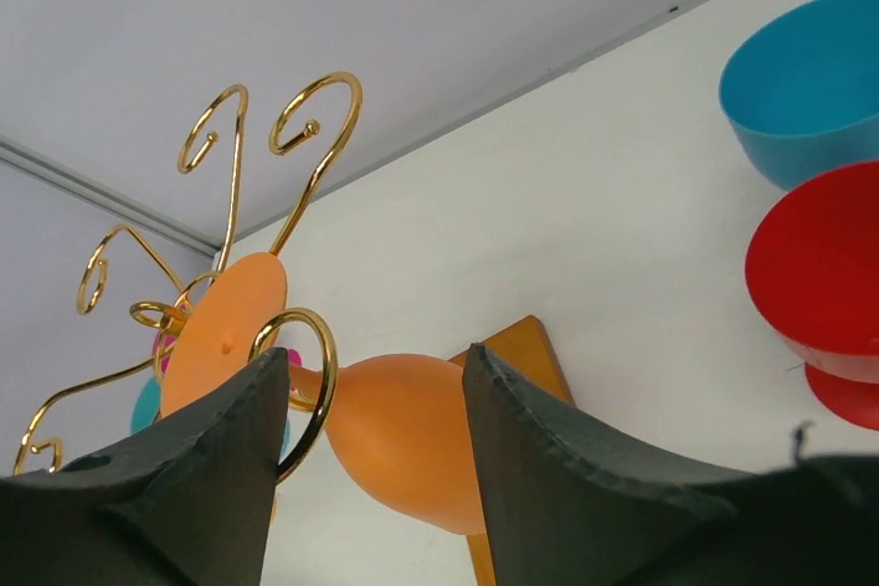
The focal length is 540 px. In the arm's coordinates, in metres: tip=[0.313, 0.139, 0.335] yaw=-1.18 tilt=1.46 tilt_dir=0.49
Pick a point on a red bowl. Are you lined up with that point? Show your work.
Red bowl: at (828, 243)
Going straight down, the gripper lands at: (701, 505)
Error right in the image ≈ 0.114 m
Error up in the image ≈ 0.086 m
Image right, in the arm's axes = (cos(yaw), sin(yaw)) = (cos(-1.18), sin(-1.18)) = (0.381, -0.925)
Image up, in the arm's axes = (-sin(yaw), cos(yaw)) = (0.925, 0.381)
Move = error right × image right + error up × image up = 0.114 × (0.381, -0.925) + 0.086 × (0.925, 0.381) = (0.123, -0.073) m
Target = tip + move = (0.313, 0.139) + (0.123, -0.073) = (0.436, 0.066) m
Length of the move = √(0.123² + (-0.073)²) = 0.143 m
Lined up (within 0.02 m)? 0.143 ≥ 0.02, so no
